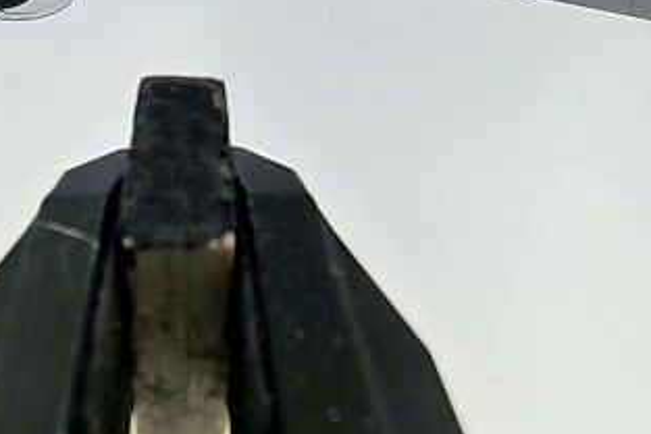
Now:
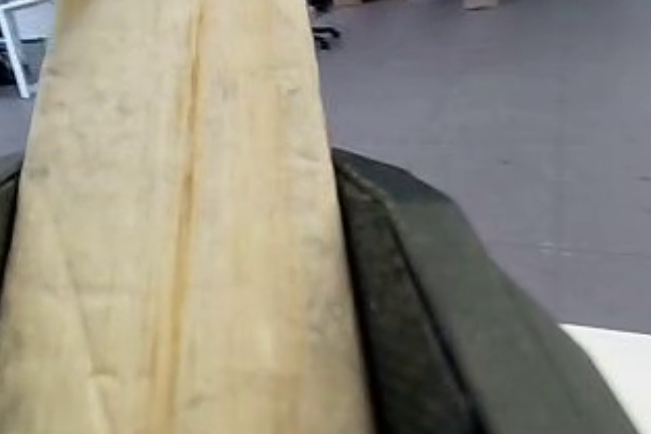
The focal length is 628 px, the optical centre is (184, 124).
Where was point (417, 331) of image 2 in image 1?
on the gripper
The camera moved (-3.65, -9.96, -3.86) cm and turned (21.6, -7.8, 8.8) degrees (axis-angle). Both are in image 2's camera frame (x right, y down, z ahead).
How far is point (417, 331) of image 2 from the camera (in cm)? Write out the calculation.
In image 1: it moves with the camera, so can't triangulate
Depth by eye ≈ 6.0 cm
